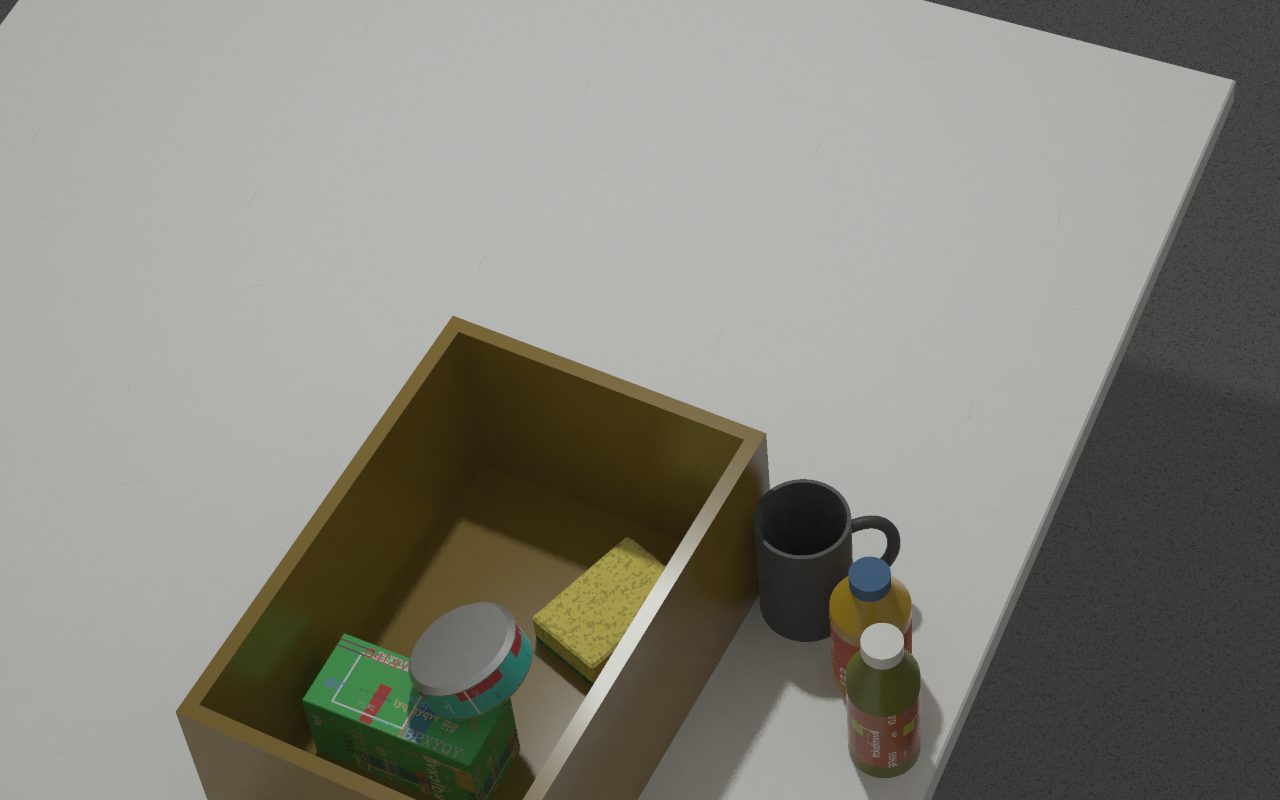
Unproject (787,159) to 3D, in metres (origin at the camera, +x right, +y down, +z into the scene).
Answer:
(0.123, -0.201, 2.620)

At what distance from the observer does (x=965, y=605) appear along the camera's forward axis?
2.338 m

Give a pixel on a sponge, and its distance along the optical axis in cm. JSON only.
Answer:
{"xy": [598, 609], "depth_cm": 232.0}

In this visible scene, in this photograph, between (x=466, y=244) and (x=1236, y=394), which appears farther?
(x=1236, y=394)

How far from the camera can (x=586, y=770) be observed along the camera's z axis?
2130mm

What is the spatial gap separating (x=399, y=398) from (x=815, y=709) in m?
0.380

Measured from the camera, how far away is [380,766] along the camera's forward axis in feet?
7.441

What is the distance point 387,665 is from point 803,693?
1.006 feet

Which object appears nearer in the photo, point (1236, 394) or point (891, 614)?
point (891, 614)

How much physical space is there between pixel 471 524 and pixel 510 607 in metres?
0.085

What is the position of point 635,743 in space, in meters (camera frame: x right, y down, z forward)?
(-0.003, 0.242, 2.208)

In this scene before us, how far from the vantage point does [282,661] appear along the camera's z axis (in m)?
2.231

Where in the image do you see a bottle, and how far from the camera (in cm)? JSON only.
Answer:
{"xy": [883, 704], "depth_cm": 217.5}

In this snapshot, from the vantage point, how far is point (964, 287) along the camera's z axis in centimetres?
252.2

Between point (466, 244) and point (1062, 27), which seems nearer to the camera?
point (466, 244)

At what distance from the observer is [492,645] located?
2187 millimetres

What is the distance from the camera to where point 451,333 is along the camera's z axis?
2.313m

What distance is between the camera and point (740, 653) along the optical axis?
2.327 m

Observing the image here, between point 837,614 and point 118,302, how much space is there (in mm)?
708
